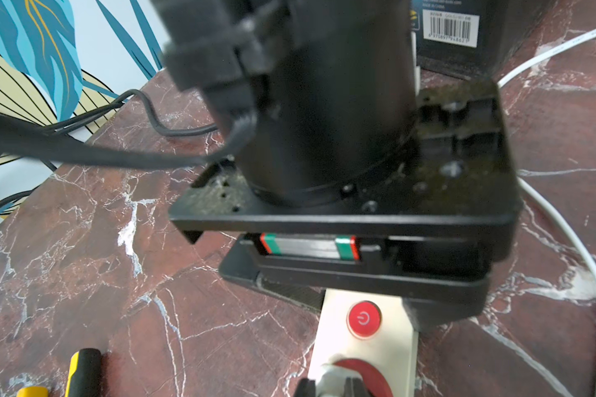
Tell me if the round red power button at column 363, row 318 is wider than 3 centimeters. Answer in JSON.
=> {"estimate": false}
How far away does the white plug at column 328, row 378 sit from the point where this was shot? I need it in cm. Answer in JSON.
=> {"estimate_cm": 10.0}
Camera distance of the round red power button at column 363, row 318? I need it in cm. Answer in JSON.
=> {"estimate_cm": 13.3}
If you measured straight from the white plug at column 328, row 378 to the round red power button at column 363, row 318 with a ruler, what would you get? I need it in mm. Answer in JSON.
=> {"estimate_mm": 39}
